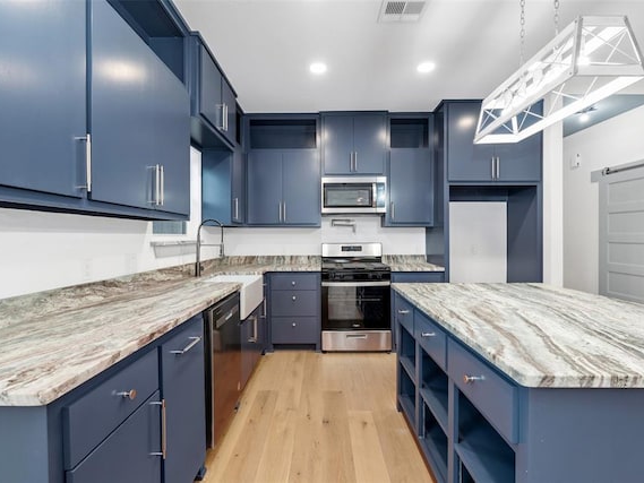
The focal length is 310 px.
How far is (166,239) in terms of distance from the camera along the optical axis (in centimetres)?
249

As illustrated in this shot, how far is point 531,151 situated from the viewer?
130 inches

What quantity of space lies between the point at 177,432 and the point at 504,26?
9.71 feet

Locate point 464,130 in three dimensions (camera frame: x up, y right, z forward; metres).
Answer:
(1.16, 1.49, 3.27)

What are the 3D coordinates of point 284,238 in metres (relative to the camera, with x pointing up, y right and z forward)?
(0.04, -0.47, 3.88)

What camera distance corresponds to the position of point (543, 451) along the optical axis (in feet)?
2.69

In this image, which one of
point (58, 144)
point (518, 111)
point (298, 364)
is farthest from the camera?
point (298, 364)

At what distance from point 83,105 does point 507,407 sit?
5.59 ft

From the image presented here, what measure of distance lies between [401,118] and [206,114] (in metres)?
2.27

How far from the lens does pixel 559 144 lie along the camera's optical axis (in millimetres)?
3227

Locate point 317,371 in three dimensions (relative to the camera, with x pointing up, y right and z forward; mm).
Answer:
(-1187, -44, 2848)

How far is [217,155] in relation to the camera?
3.12m

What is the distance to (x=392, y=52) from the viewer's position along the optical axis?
237 centimetres

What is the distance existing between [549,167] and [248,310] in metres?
3.31

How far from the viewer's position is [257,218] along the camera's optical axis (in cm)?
359

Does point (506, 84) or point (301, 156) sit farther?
point (301, 156)

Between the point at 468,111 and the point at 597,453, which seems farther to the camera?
the point at 468,111

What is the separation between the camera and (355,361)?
3070mm

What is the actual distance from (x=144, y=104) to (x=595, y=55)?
2.24m

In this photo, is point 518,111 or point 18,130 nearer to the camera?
point 18,130

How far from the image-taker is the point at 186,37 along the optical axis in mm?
2032

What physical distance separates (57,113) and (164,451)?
1.23 metres

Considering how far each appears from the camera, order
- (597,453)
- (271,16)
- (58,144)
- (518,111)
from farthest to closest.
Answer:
(271,16)
(518,111)
(58,144)
(597,453)
